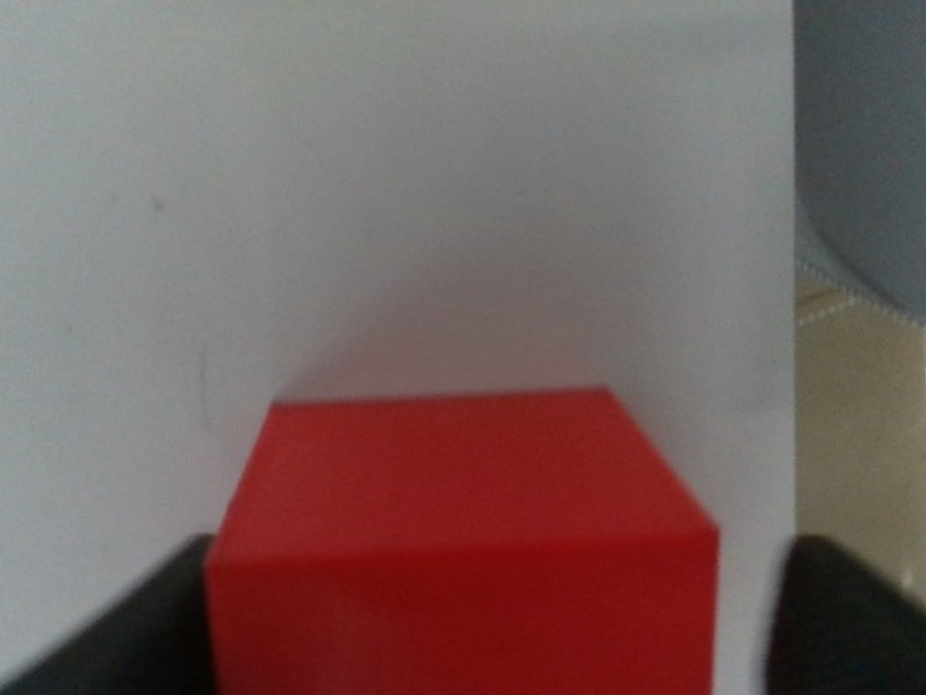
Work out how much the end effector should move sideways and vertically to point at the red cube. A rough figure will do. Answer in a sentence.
The offset is 1 cm to the left and 2 cm up.

